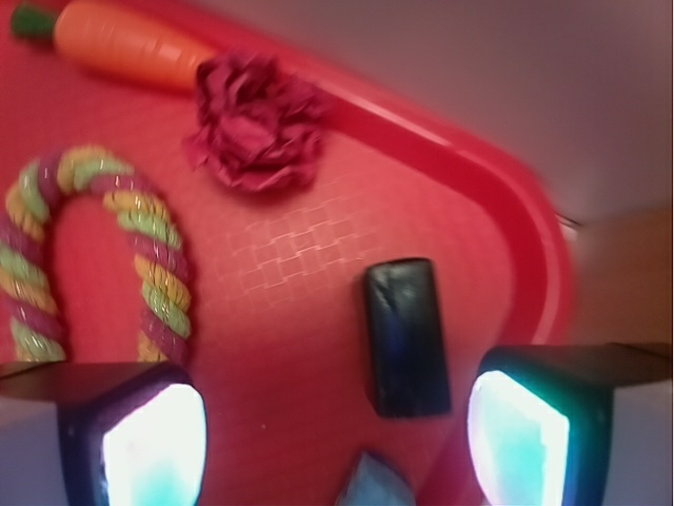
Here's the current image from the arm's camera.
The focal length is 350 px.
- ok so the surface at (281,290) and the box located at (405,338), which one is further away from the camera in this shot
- The surface at (281,290)
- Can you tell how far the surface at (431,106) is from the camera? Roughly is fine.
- 133 mm
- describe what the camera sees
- A gripper is over a red tray holding a toy carrot, a crumpled dark-red ball, a striped twisted cane, a black block and a bluish object at the bottom edge.
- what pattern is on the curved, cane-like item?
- twisted multicolour stripes
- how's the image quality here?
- It's a bit soft and grainy, with bright blown-out glows on the gripper fingers.
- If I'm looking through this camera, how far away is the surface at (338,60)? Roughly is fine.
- 133 mm
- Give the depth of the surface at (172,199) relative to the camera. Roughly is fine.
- 146 mm
